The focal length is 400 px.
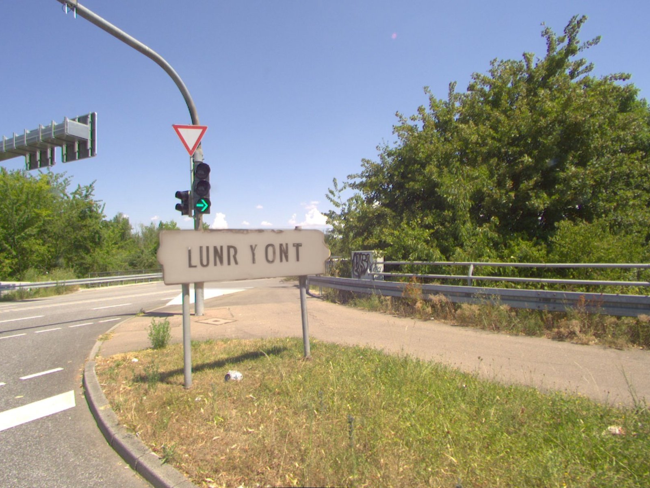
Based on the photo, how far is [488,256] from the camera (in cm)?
791

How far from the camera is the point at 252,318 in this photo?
8720 mm

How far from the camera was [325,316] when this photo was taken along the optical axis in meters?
8.47

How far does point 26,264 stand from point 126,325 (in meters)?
27.1

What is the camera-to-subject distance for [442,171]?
10.7m

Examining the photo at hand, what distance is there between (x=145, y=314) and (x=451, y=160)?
891 cm

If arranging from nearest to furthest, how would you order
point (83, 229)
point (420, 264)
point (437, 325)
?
point (437, 325)
point (420, 264)
point (83, 229)

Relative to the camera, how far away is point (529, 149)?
32.3 feet

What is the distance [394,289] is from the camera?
905 cm

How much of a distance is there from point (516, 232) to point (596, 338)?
4448 millimetres

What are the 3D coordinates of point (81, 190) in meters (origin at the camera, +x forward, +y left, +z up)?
(32.08, 20.24, 4.24)

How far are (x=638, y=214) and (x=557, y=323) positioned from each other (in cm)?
485

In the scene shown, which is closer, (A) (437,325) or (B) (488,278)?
(A) (437,325)

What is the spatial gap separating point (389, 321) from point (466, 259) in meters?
1.90

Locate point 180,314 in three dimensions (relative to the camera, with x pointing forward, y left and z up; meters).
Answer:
(9.64, 3.58, -1.68)

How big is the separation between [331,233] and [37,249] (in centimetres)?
2442

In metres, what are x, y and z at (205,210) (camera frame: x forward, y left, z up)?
(9.20, 2.80, 0.74)

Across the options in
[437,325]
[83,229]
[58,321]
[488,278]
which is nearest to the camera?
[437,325]

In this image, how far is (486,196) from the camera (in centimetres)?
1044

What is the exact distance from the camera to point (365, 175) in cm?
1242

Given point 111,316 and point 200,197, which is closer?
point 200,197

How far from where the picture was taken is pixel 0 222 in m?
26.2

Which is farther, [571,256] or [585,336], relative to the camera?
[571,256]
